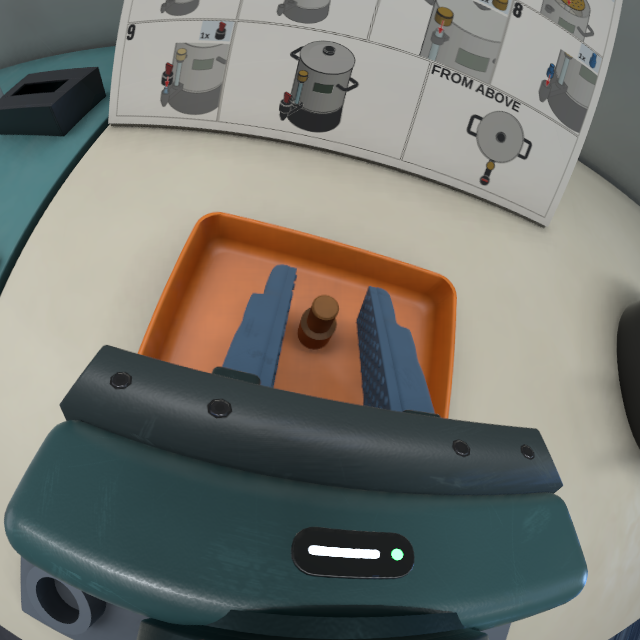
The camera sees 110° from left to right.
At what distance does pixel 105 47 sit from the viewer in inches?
11.52

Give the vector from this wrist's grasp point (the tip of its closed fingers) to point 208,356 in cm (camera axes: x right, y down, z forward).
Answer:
(-6.2, 3.1, 1.6)

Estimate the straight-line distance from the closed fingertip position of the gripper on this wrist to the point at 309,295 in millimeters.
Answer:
40

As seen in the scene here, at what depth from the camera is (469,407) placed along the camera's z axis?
0.184 metres

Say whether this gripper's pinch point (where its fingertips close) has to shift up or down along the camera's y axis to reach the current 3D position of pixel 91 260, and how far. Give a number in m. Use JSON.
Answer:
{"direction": "up", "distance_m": 0.027}

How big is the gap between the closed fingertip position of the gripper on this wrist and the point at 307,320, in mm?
16

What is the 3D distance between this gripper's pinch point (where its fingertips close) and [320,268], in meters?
0.048

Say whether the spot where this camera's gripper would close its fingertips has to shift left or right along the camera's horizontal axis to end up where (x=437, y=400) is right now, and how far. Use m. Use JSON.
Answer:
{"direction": "right", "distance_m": 0.057}

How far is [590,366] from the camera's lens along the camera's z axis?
0.704ft

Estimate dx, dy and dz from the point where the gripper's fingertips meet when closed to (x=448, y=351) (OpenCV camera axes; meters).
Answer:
(0.063, 0.028, 0.012)

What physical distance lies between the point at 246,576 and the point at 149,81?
0.315 m

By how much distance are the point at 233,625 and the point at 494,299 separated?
240mm

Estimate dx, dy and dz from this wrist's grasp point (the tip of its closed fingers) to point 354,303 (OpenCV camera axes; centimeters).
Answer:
(1.6, 0.2, 4.1)

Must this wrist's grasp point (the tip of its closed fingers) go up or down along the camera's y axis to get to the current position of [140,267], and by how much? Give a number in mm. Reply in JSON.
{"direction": "up", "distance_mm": 21}

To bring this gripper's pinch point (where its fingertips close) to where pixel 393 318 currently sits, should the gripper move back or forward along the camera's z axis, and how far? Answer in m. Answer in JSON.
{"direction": "back", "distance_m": 0.023}

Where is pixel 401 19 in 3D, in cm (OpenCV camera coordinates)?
(6.0, -22.2, 17.0)

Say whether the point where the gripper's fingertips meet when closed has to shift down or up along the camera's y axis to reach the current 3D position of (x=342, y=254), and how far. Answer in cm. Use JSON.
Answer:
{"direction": "up", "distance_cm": 2.5}

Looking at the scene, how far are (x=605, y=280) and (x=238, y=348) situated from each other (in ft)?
1.218

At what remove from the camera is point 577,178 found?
13.05 inches

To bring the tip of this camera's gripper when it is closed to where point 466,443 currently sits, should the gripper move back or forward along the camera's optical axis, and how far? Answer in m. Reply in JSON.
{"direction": "back", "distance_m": 0.087}
